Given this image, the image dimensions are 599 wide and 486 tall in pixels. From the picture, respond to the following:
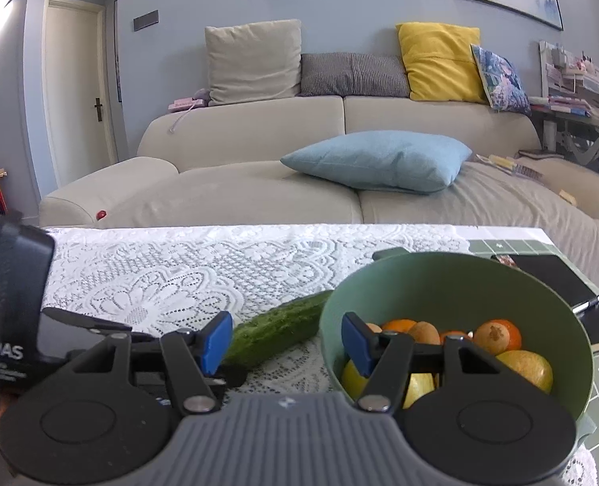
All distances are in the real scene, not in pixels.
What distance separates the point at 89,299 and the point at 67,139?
2.572 meters

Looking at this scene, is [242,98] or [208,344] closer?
[208,344]

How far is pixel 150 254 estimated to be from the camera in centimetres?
46.5

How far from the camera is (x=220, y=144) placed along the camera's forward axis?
122.4cm

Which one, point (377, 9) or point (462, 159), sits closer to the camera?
point (462, 159)

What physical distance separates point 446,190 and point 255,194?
0.466 m

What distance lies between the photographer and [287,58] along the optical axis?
1.170 m

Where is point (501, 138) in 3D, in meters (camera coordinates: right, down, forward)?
(0.920, -0.474, 1.070)

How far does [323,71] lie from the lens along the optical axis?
3.811 feet

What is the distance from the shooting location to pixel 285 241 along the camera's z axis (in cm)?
47.8

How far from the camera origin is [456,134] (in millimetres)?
1097

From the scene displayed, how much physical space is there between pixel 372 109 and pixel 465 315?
1110mm

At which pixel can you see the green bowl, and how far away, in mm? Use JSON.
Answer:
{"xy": [472, 270], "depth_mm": 234}

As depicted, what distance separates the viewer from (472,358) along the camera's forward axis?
7.3cm

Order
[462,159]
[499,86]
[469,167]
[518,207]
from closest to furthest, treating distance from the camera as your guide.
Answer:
[518,207] < [462,159] < [469,167] < [499,86]

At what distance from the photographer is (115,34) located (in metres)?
1.992

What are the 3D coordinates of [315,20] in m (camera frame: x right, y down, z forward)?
(0.088, -1.072, 1.141)

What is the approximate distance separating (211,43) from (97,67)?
6.868ft
